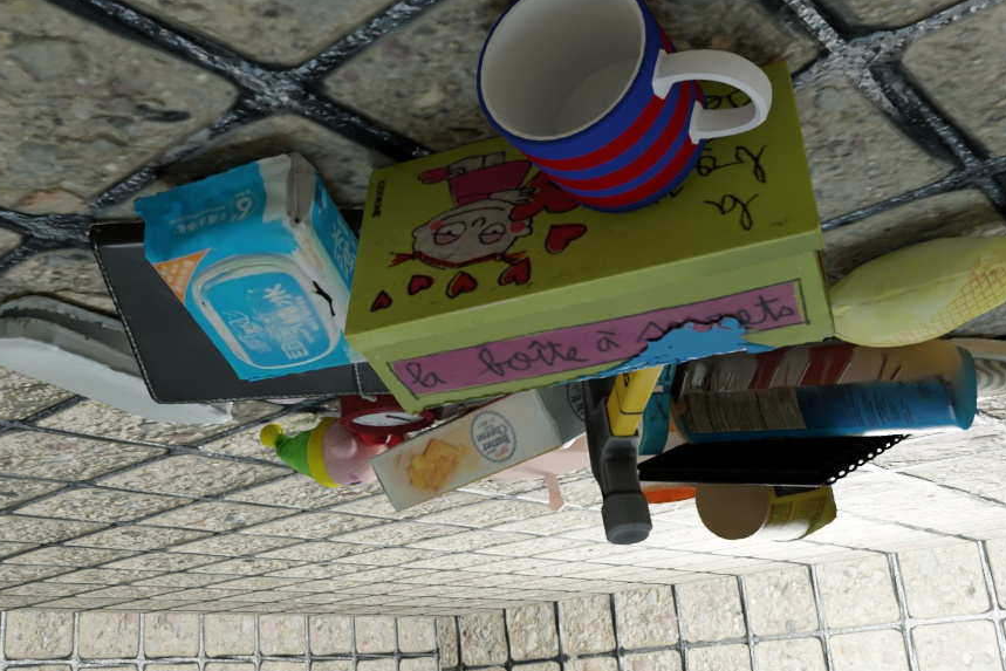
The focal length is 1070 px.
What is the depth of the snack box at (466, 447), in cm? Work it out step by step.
Edge pixels: (379, 482), (582, 401)
Real size: about 19.1 cm
Size in pixels = sqrt((582 - 379)^2 + (482 - 401)^2) = 219 px
Distance = focal length * real size / size in pixels = 1070 * 19.1 / 219 = 93.3 cm
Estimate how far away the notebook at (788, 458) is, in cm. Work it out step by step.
Edge pixels: (637, 467), (870, 460)
Real size: about 20.1 cm
Size in pixels = sqrt((870 - 637)^2 + (467 - 460)^2) = 233 px
Distance = focal length * real size / size in pixels = 1070 * 20.1 / 233 = 92.3 cm
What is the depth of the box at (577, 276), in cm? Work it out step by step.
Edge pixels: (351, 292), (815, 196)
Real size: about 23.2 cm
Size in pixels = sqrt((815 - 351)^2 + (292 - 196)^2) = 474 px
Distance = focal length * real size / size in pixels = 1070 * 23.2 / 474 = 52.4 cm
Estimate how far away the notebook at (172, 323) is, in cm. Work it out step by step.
Edge pixels: (97, 223), (370, 394)
Real size: about 20.2 cm
Size in pixels = sqrt((370 - 97)^2 + (394 - 223)^2) = 322 px
Distance = focal length * real size / size in pixels = 1070 * 20.2 / 322 = 67.1 cm
